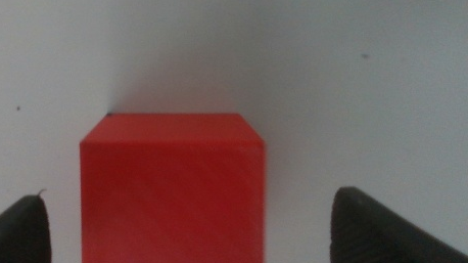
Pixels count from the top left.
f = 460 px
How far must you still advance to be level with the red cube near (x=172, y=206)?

0.007m

